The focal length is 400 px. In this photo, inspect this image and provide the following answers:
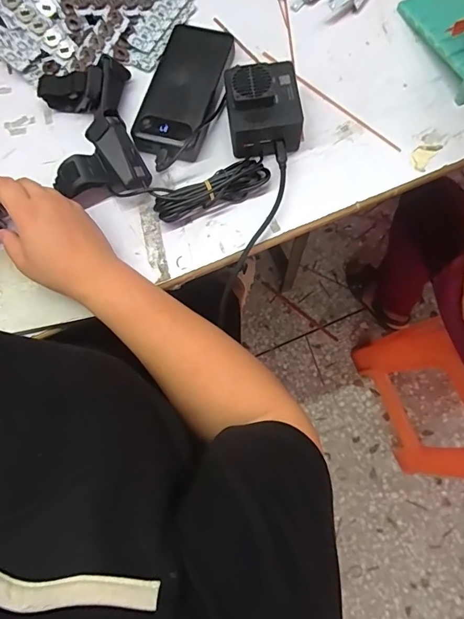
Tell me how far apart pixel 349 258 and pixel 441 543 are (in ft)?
2.669

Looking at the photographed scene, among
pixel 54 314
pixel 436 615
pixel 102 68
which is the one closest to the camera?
pixel 54 314

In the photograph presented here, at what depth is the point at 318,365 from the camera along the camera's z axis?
116.0 centimetres

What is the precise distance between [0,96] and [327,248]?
38.10 inches

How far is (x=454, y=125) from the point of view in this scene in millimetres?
432

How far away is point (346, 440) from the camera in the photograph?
110.4 centimetres

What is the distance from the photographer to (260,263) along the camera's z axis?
1.239 m

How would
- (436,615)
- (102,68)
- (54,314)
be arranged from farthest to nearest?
(436,615)
(102,68)
(54,314)

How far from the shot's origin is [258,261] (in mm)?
1240

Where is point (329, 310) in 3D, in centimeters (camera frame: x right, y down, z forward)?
(29.3, 0.2, 120.3)

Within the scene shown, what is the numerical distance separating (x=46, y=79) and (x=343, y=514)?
113.9 centimetres

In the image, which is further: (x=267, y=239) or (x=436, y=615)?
(x=436, y=615)

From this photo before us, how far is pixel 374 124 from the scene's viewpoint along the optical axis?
444 millimetres

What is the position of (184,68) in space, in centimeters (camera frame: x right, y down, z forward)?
(-5.3, -26.9, 44.8)

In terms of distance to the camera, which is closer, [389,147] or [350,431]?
[389,147]

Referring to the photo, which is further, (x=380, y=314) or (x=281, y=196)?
(x=380, y=314)

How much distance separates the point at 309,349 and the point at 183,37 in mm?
875

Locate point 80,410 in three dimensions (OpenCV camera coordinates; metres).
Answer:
(-0.092, 0.062, 0.244)

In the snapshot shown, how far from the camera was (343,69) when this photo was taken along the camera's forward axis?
463 mm

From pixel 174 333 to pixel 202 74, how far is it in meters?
0.297

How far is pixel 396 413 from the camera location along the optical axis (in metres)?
1.032

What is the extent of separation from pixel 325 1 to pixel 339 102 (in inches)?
5.51

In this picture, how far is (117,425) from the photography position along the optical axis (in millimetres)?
247
